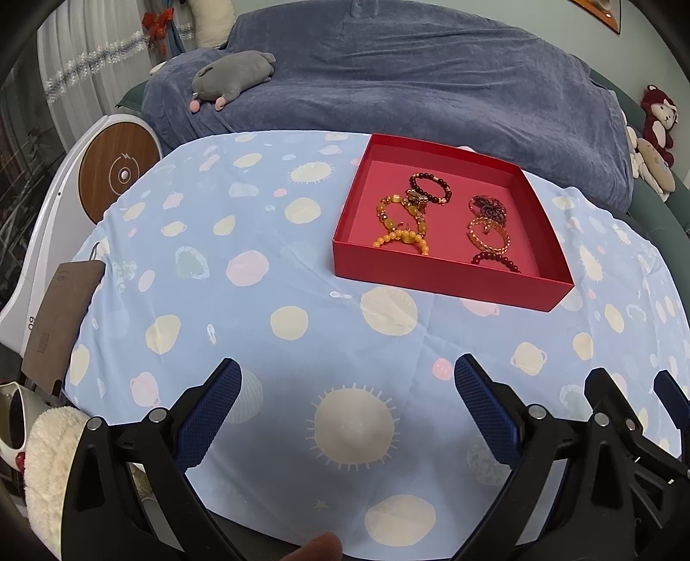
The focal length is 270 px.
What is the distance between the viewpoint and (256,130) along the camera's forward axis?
2.737 feet

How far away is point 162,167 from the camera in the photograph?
0.437 metres

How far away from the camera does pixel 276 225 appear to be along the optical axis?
303 mm

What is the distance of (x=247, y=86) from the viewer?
0.874 metres

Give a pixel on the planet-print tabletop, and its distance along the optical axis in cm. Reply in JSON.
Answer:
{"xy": [258, 302], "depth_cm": 23.9}

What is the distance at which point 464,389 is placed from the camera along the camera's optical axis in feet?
0.311

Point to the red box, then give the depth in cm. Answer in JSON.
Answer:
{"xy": [448, 276], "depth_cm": 22.0}

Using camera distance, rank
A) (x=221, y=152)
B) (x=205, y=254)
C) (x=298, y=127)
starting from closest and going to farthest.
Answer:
(x=205, y=254) < (x=221, y=152) < (x=298, y=127)

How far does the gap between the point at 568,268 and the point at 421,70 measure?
1142 mm

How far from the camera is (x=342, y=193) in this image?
1.116 feet

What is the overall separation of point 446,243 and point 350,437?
0.224 m

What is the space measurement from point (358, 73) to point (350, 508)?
4.474 feet

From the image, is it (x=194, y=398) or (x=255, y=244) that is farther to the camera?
(x=255, y=244)

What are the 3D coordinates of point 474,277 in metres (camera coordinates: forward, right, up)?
(0.213, 0.113, 0.002)

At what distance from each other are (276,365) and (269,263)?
0.110 meters

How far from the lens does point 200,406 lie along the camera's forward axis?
0.067 m

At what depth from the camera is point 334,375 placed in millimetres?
200

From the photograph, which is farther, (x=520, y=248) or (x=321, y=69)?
(x=321, y=69)

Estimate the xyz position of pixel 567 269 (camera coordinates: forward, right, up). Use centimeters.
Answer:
(20.0, 22.6, 1.2)
